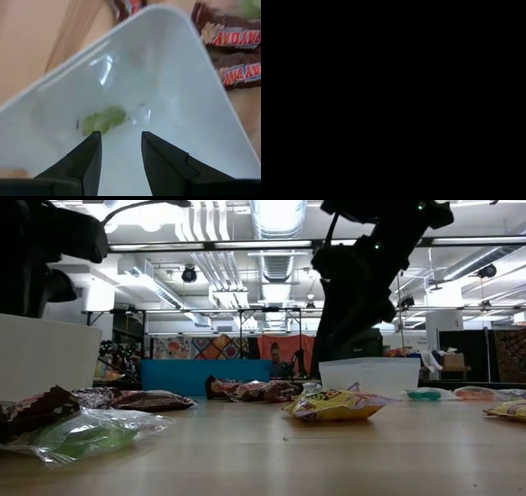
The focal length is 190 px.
<question>Give the distance from the end effector fingertips to the green sweet at (103, 119).
[A] 23 millimeters [B] 42 millimeters [C] 13 millimeters [D] 77 millimeters</question>
<answer>D</answer>
